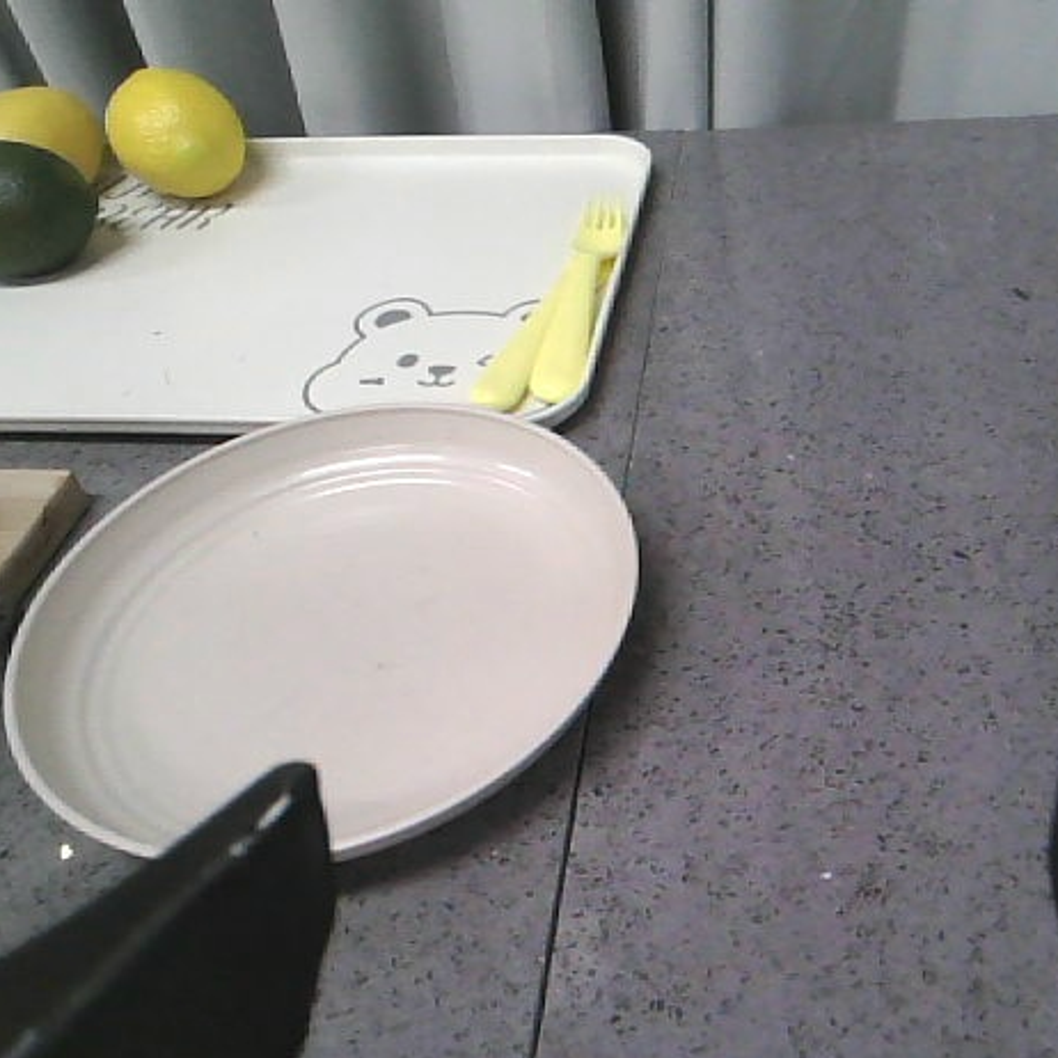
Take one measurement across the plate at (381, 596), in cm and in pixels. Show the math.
Actual size ≈ 19.5 cm
Edge pixels: (19, 632), (621, 632)
Size in the image = 621 - 19 = 602 px
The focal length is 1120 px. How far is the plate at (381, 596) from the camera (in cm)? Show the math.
Distance = focal length * actual size / size in the image = 1120 * 19.5 / 602 = 36.3 cm
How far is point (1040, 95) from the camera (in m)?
0.673
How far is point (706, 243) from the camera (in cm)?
57.4
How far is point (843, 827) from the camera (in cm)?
31.8
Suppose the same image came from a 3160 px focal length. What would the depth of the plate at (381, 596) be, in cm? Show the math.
Distance = focal length * actual size / size in the image = 3160 * 19.5 / 602 = 102.4 cm
